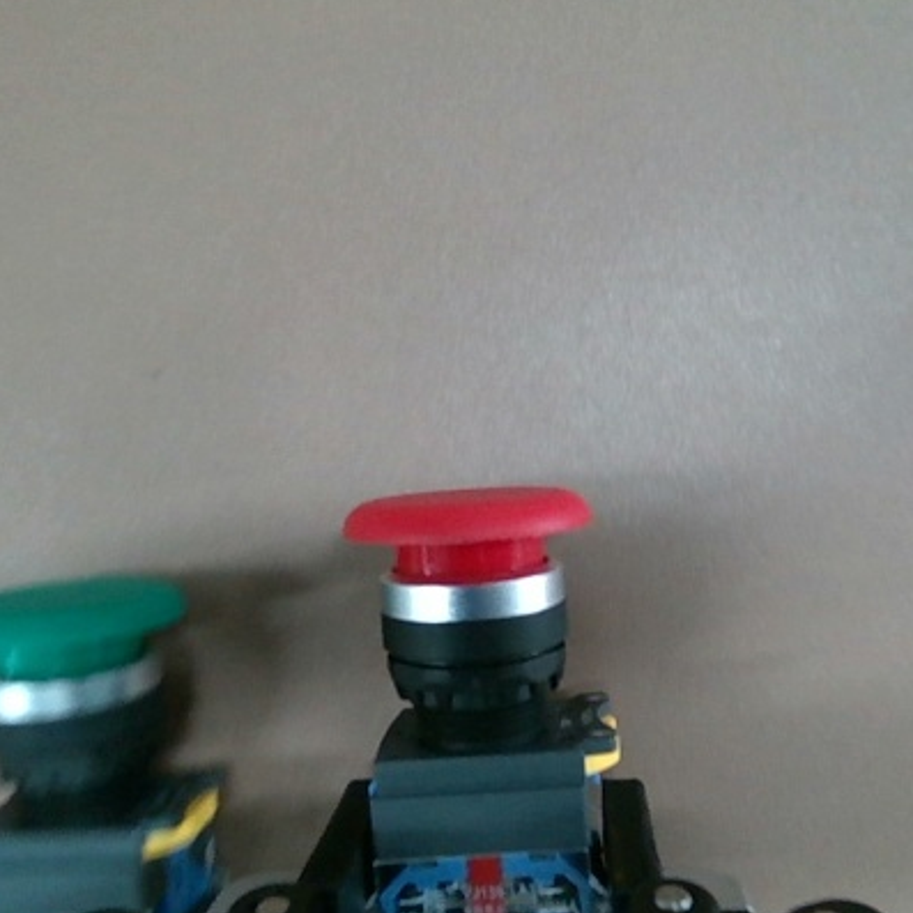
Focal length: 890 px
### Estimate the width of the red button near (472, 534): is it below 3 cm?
Yes

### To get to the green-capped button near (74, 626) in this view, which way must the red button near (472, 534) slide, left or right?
Left

